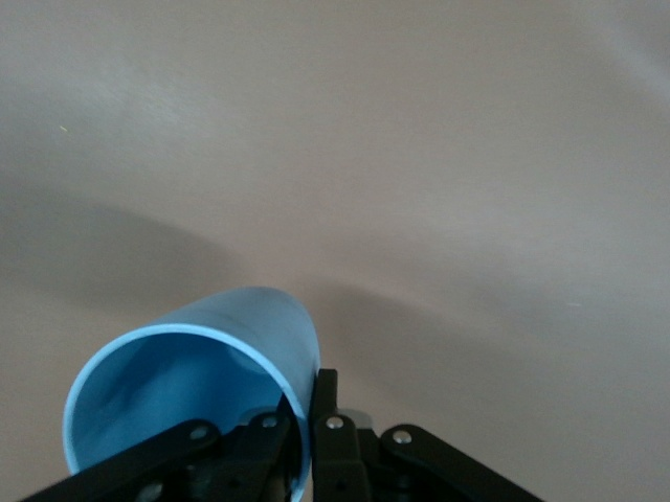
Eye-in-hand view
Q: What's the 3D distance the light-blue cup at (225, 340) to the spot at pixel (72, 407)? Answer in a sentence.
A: Going straight from the light-blue cup at (225, 340) to the spot at pixel (72, 407) covers 5.6 centimeters.
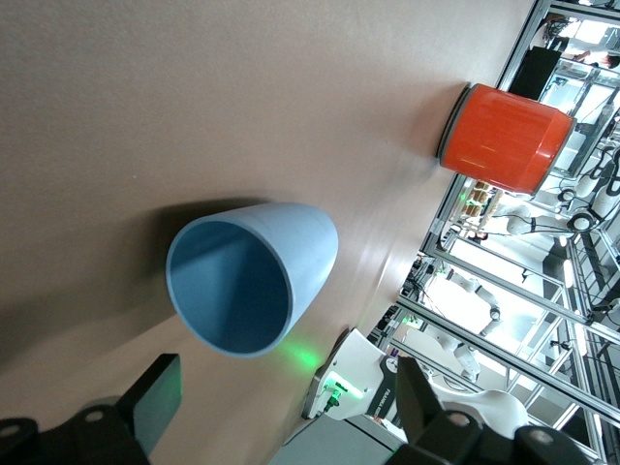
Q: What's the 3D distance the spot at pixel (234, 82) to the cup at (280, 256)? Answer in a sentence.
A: Going straight from the spot at pixel (234, 82) to the cup at (280, 256) covers 9.1 centimeters.
